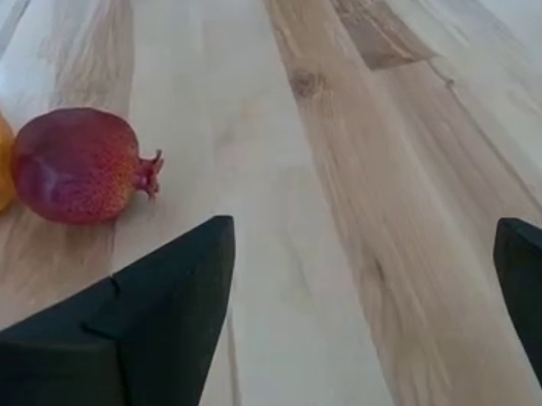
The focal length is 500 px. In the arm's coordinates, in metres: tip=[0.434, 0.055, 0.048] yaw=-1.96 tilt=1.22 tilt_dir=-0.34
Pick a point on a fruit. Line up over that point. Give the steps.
Fruit: at (81, 172)
Going straight down, the gripper lands at: (384, 373)
Gap right in the image: about -0.100 m
Gap up in the image: about 0.060 m
Image right, in the arm's axes = (cos(yaw), sin(yaw)) = (cos(-1.96), sin(-1.96)) = (-0.379, -0.925)
Image up, in the arm's axes = (-sin(yaw), cos(yaw)) = (0.925, -0.379)
Move = gap right * image right + gap up * image up = -0.100 * (-0.379, -0.925) + 0.060 * (0.925, -0.379) = (0.093, 0.070) m
Target = tip + move = (0.434, 0.055) + (0.093, 0.070) = (0.527, 0.125) m
Length of the move = sqrt(0.093^2 + 0.070^2) = 0.116 m
Lined up already (within 0.02 m)? 0.116 >= 0.02, so no
